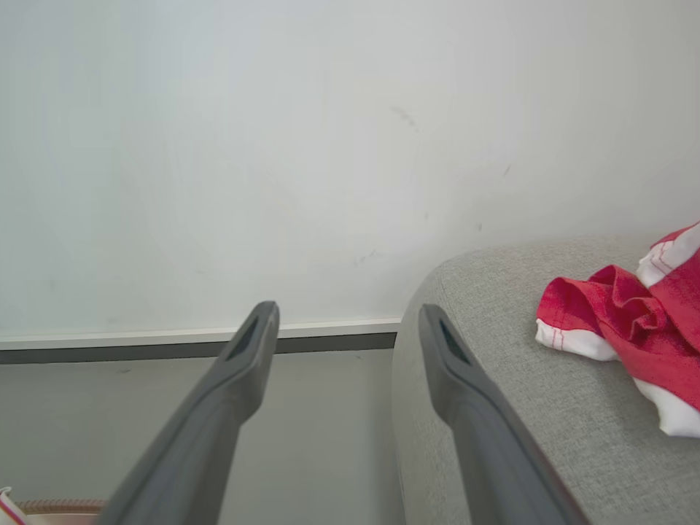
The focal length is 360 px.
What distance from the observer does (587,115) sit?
20.12 inches

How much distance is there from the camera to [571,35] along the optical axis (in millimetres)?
465

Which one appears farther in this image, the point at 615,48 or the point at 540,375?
the point at 615,48

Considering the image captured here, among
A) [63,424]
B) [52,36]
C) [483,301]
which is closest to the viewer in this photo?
[483,301]

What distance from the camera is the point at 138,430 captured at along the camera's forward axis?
571 millimetres

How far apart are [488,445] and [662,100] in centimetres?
65.8

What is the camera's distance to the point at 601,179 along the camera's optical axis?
21.86 inches

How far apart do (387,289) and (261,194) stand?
0.272m

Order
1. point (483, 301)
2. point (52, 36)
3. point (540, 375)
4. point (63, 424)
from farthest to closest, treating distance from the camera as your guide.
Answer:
point (63, 424) > point (52, 36) > point (483, 301) > point (540, 375)

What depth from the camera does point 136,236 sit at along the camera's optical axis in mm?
594

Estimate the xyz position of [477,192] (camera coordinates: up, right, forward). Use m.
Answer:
(0.109, 0.197, 0.564)

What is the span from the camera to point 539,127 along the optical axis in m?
0.519

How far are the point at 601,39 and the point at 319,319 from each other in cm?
59.6

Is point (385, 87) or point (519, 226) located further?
point (519, 226)

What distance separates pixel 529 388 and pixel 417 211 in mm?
406

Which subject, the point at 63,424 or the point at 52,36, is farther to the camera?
the point at 63,424

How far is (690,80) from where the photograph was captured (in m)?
0.485

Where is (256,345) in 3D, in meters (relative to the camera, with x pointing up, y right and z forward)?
(-0.021, -0.024, 0.087)

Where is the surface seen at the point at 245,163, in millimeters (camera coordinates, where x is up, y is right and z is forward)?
(146, -157, 541)

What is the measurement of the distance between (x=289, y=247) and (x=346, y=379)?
26.6cm

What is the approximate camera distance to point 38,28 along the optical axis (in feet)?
1.495

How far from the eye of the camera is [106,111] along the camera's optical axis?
19.87 inches

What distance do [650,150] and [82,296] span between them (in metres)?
0.987
